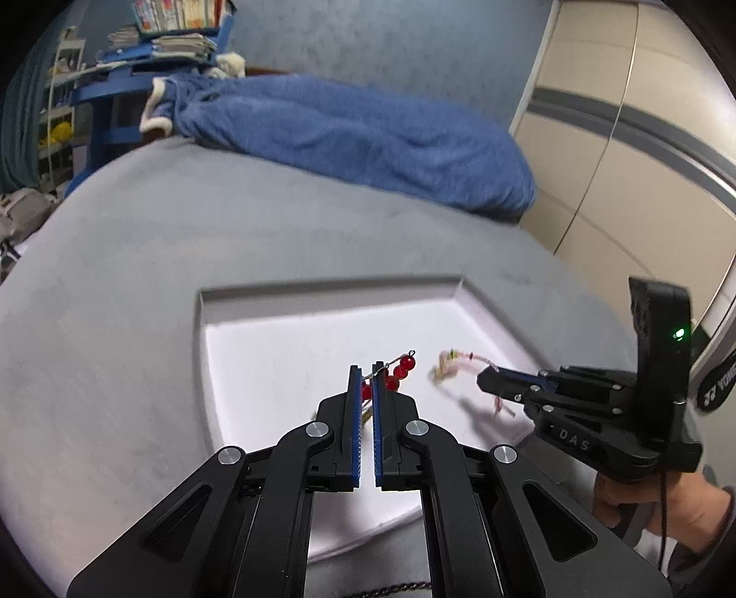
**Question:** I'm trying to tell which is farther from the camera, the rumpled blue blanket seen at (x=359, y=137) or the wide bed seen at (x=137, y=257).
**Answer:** The rumpled blue blanket

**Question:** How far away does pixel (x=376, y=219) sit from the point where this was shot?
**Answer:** Around 52.4 centimetres

